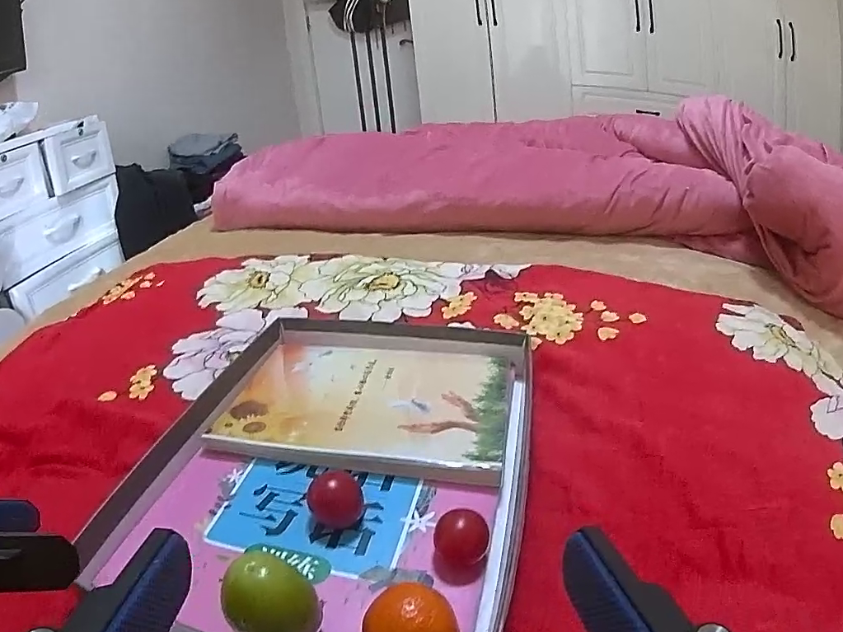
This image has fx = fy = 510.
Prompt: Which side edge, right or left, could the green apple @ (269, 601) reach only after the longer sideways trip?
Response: right

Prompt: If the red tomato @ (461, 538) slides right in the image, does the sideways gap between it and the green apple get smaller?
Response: no

